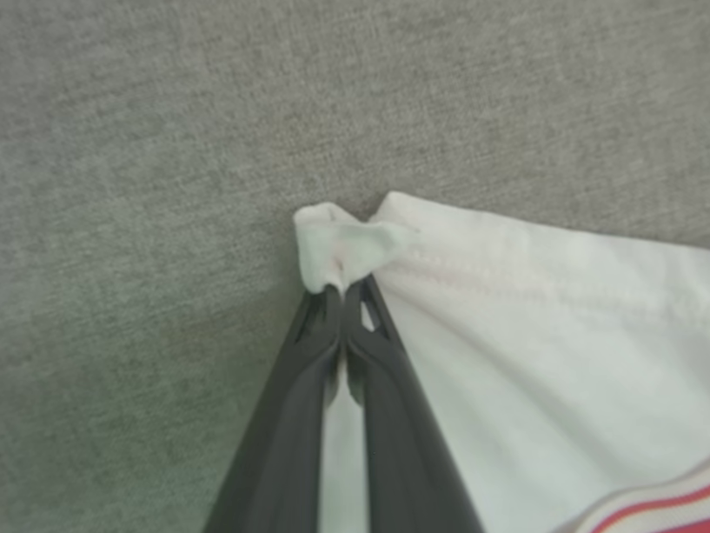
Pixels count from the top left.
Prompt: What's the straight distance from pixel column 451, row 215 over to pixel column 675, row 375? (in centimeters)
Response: 7.5cm.

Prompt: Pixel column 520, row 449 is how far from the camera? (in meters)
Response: 0.109m.

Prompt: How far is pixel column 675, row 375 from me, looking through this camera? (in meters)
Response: 0.112m.

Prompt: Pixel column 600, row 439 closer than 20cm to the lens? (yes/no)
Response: Yes.

